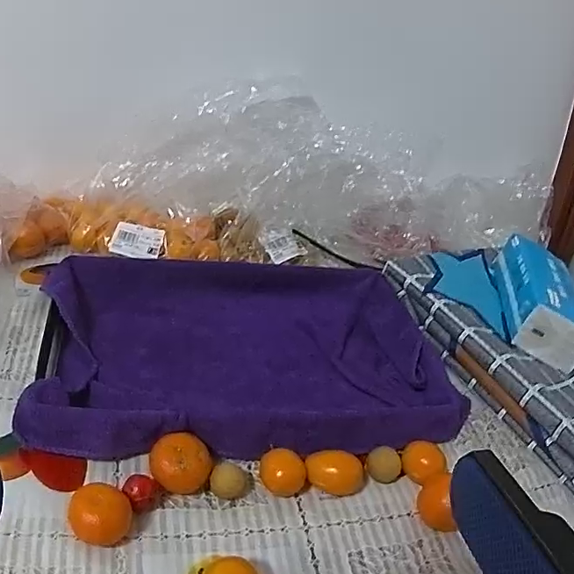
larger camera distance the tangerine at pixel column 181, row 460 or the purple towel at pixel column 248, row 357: purple towel
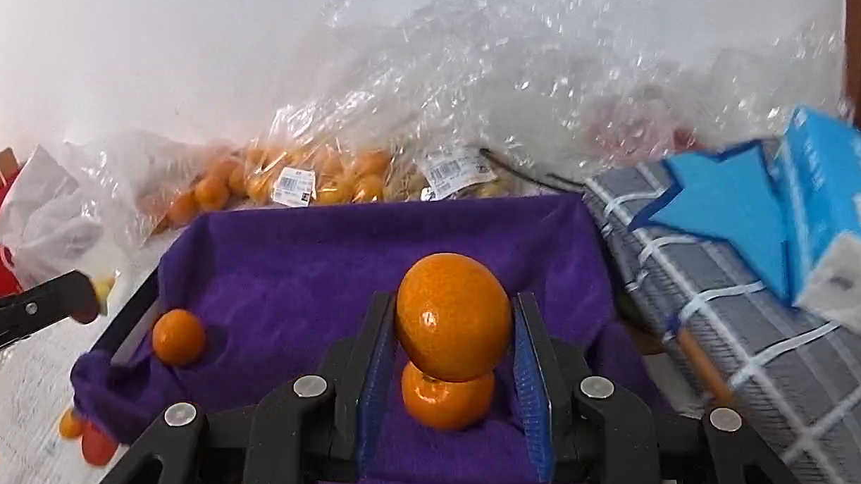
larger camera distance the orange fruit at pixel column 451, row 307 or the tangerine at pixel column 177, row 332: tangerine
